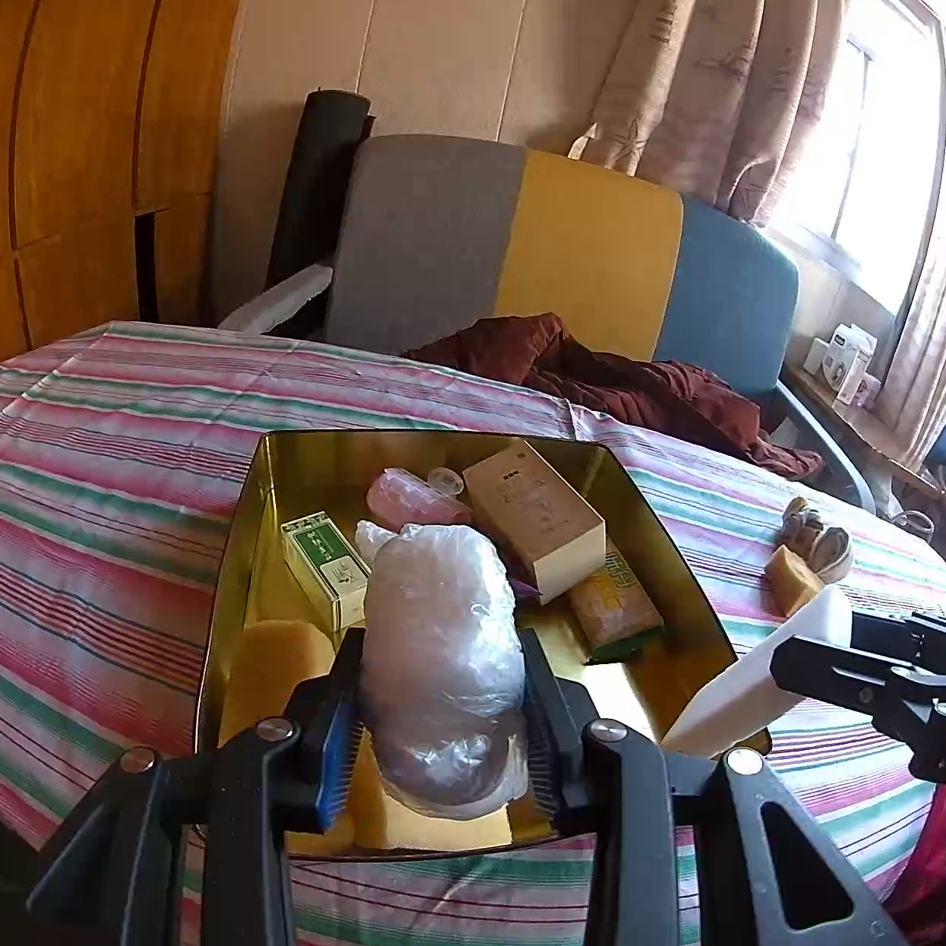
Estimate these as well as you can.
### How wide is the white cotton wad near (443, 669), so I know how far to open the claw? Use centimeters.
Roughly 3.6 cm.

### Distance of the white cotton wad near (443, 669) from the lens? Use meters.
The depth is 0.092 m.

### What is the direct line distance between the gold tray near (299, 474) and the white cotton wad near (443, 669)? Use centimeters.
Around 28.4 cm.

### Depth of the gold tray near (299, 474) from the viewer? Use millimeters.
I'd say 347 mm.

